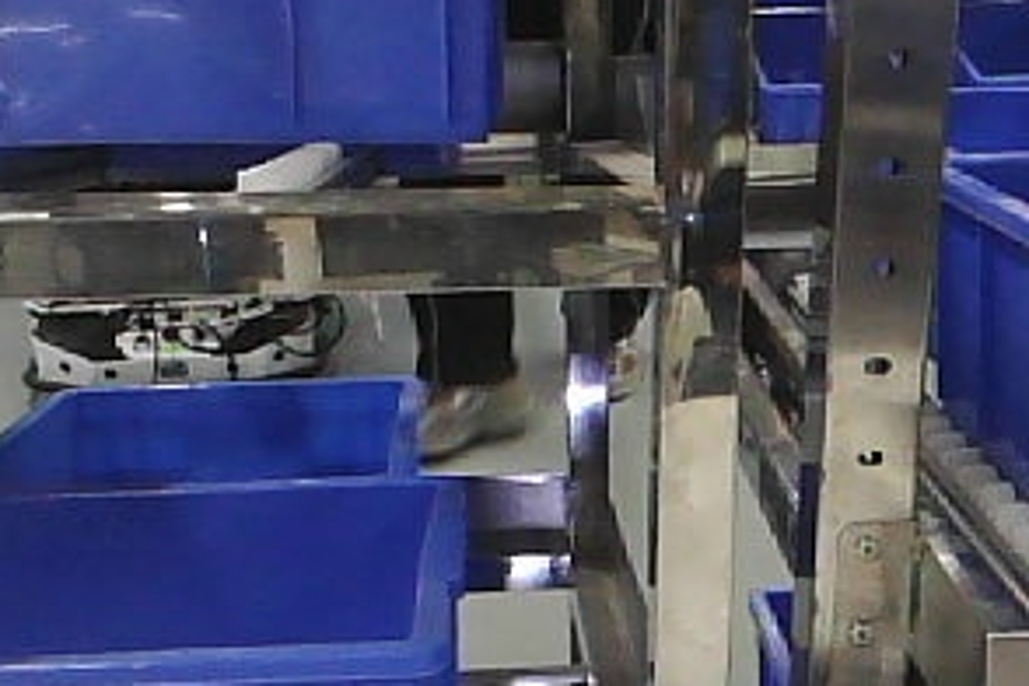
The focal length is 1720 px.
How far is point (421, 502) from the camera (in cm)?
116.5
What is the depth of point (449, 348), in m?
2.77
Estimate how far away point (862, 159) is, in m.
0.79
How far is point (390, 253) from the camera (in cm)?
75.7
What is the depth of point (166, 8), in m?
1.11
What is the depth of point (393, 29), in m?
1.13
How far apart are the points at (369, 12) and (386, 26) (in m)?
0.01
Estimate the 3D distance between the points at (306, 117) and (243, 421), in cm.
49.9
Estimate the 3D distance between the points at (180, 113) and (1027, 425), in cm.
58.1
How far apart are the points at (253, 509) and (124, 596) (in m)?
0.11
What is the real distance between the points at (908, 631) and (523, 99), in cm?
75.9
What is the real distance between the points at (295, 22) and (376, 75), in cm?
6.1
